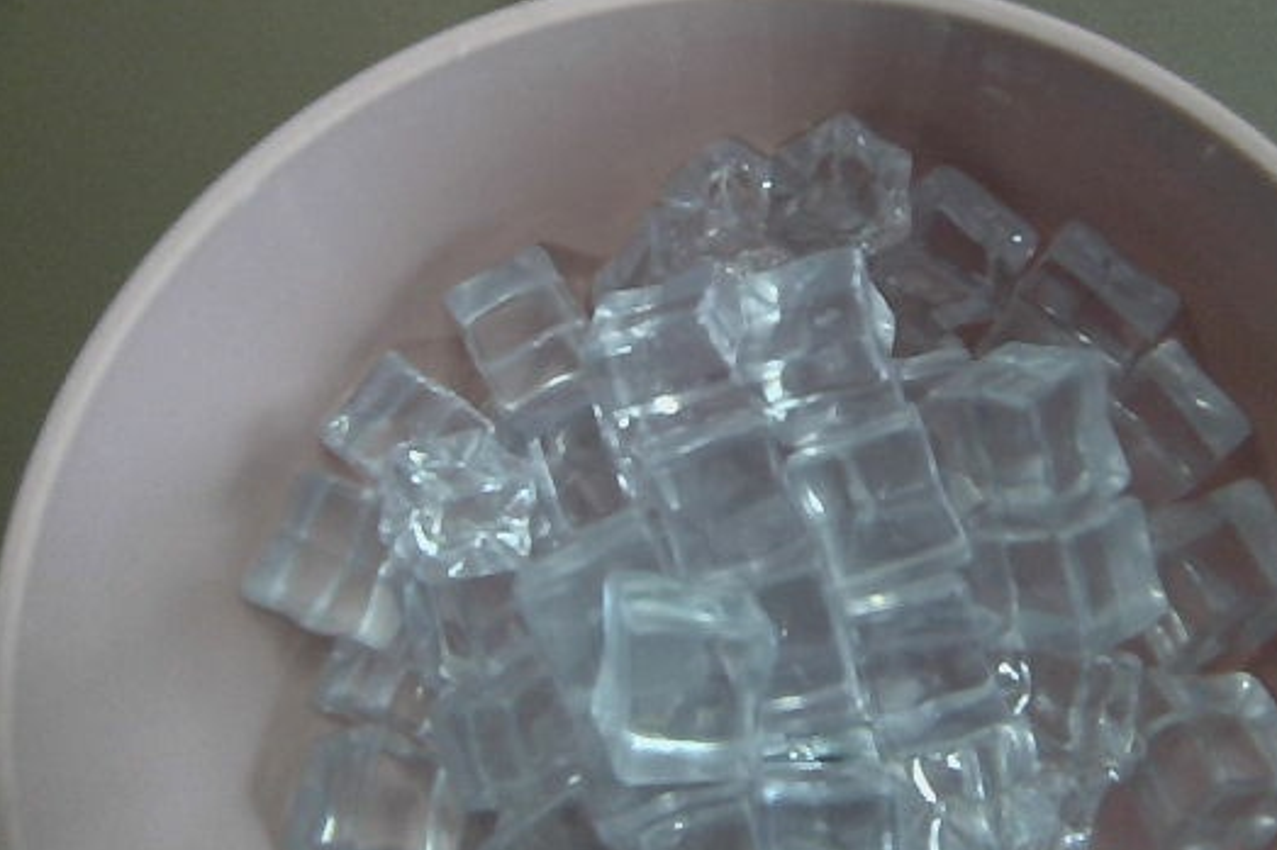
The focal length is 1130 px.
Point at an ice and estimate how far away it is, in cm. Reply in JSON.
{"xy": [1241, 568], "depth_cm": 18.4}
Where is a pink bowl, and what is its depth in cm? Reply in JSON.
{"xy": [152, 724], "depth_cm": 17.2}
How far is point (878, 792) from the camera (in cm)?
17.9
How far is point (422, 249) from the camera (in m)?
0.188
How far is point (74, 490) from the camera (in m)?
0.146
